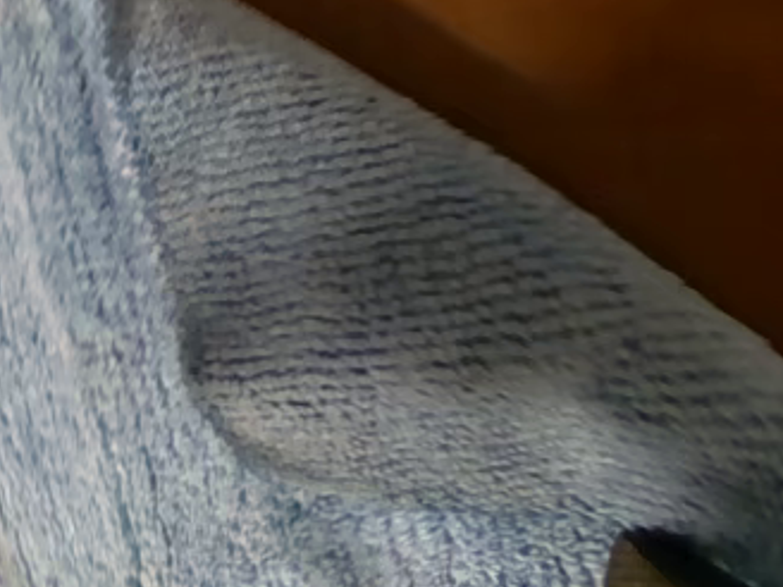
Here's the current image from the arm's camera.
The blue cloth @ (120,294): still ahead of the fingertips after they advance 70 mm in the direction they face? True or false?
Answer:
False
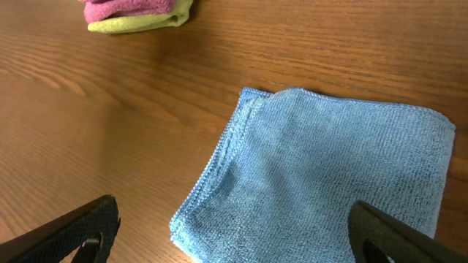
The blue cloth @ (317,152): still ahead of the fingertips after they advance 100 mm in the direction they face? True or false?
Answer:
False
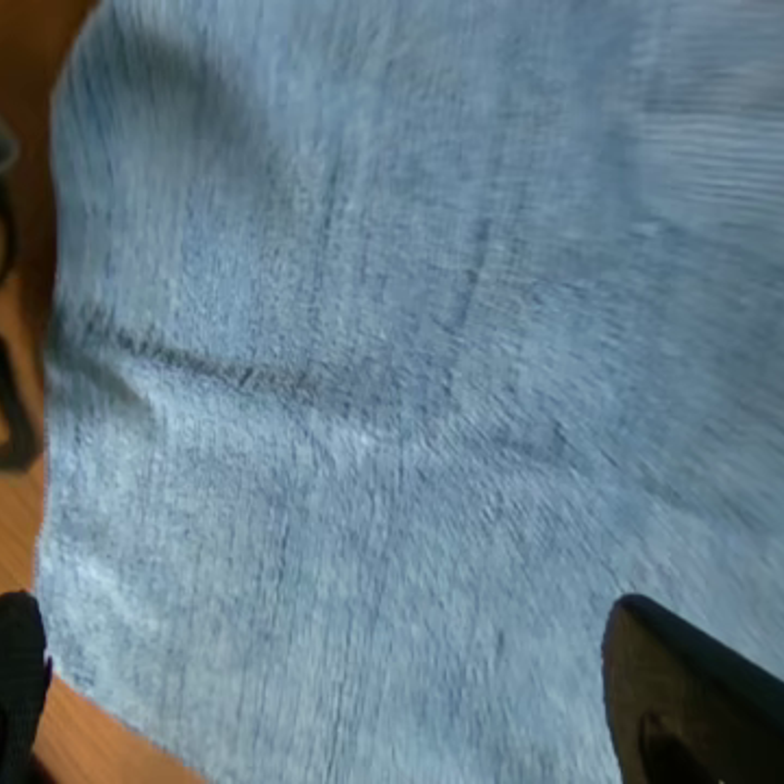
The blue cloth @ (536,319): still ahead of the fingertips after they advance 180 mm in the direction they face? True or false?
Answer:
False
